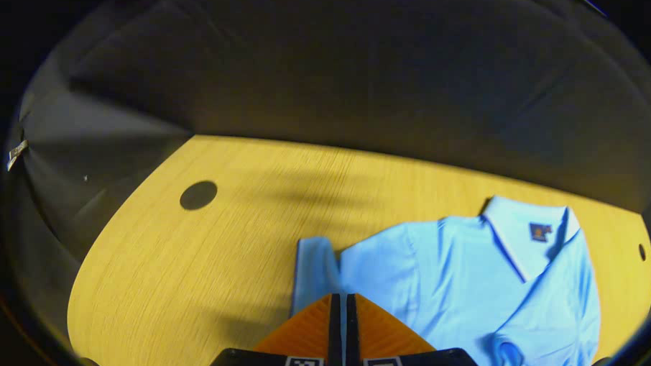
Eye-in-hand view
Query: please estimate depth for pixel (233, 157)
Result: 30.3 centimeters
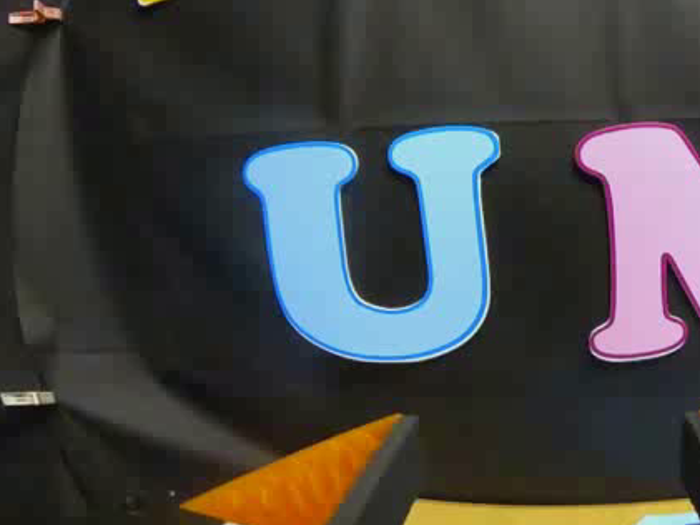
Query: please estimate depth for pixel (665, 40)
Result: 47.4 centimeters
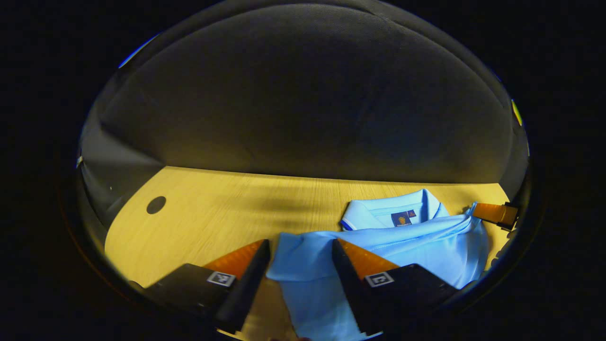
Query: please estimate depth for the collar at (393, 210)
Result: 19.3 centimeters
